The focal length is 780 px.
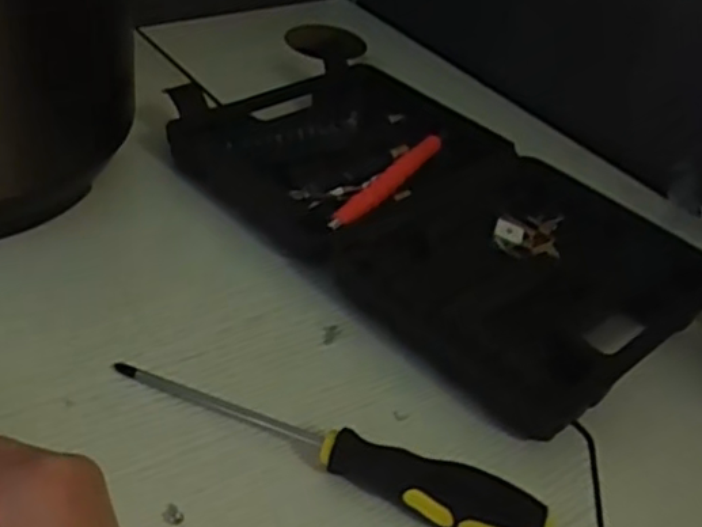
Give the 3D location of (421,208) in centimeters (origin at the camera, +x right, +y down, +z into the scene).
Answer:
(4.8, -3.8, 54.6)

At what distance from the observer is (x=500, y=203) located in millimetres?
557

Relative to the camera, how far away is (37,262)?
461mm

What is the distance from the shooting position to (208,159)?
21.50 inches

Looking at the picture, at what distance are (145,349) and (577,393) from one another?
0.763 feet

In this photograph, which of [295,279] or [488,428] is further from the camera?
[295,279]

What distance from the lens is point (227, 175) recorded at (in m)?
0.543

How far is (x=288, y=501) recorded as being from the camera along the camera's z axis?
0.362 m

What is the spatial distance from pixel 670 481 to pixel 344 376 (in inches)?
6.80

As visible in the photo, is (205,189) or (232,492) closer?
(232,492)

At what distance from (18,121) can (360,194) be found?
0.223 m

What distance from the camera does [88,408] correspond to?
1.259ft

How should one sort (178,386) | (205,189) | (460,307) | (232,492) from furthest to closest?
1. (205,189)
2. (460,307)
3. (178,386)
4. (232,492)

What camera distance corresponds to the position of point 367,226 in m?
0.506

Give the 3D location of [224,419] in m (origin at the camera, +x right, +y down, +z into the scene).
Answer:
(-0.065, 0.080, 0.397)

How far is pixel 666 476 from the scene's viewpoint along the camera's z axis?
41.4cm

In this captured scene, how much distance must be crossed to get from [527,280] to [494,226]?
6.5cm

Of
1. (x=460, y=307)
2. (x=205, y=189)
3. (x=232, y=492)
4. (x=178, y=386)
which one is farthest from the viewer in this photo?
(x=205, y=189)

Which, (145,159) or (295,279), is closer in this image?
(295,279)

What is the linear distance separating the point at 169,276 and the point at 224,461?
0.454 ft

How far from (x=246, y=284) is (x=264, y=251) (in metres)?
0.033

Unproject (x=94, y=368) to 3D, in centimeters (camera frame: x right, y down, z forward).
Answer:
(-13.6, 5.6, 40.4)

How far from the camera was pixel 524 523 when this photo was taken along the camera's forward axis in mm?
351
